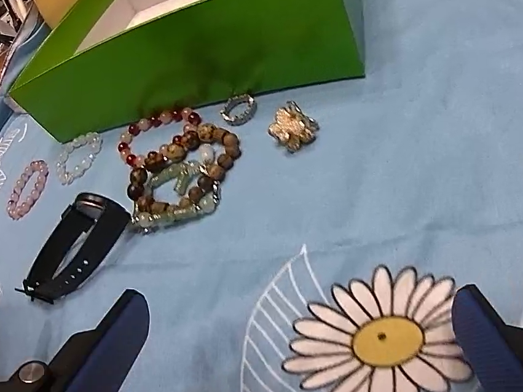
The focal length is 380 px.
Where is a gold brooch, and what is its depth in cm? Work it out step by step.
Position in the image: (293, 127)
Opposite edges: (276, 112), (309, 142)
Apparent span = √((309 - 276)² + (142 - 112)²) = 45 px
Actual span ≈ 2.4 cm
Depth = focal length × actual span / apparent span = 380 × 2.4 / 45 = 20.3 cm
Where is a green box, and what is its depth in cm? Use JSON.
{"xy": [153, 39], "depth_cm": 19.4}
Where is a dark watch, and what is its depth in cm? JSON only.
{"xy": [94, 215], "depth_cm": 19.9}
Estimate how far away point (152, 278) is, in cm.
18.1
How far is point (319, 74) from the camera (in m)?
0.21
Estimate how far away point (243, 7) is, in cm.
17.5
